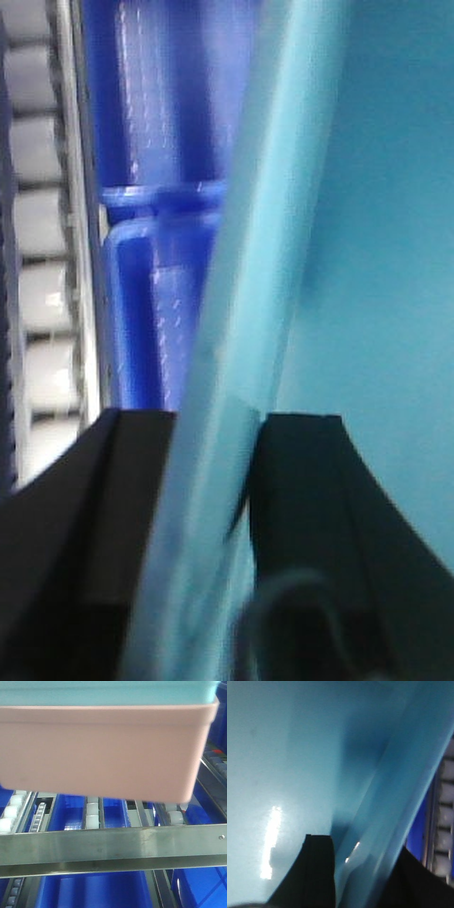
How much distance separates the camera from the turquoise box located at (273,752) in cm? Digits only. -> 19.3
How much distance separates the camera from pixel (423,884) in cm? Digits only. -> 7.7
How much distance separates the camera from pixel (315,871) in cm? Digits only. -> 8.7
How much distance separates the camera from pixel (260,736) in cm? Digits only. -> 19.2
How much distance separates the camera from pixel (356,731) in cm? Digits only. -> 19.8
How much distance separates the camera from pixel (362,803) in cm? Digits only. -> 19.5
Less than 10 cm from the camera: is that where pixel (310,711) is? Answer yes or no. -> no
